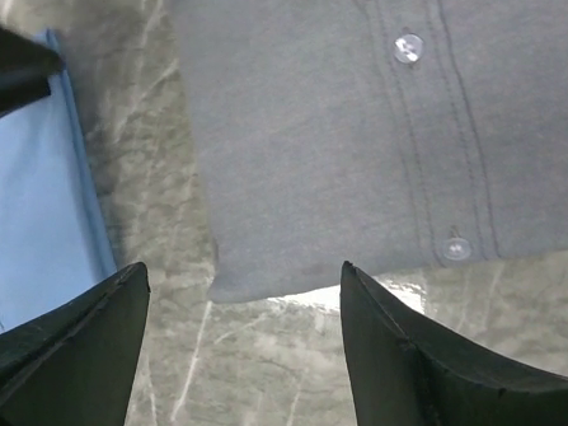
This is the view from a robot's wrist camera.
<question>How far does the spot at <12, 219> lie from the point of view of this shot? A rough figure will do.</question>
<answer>Roughly 38 centimetres from the viewpoint.</answer>
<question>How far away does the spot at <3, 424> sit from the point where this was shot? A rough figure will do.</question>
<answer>7 centimetres from the camera.</answer>
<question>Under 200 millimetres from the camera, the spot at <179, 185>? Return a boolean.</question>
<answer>False</answer>
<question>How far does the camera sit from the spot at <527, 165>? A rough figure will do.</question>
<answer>I'd say 20 centimetres.</answer>
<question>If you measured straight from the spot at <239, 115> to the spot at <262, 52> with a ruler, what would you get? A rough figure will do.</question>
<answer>About 4 centimetres.</answer>
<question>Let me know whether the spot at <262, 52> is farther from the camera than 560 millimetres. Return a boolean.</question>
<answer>False</answer>
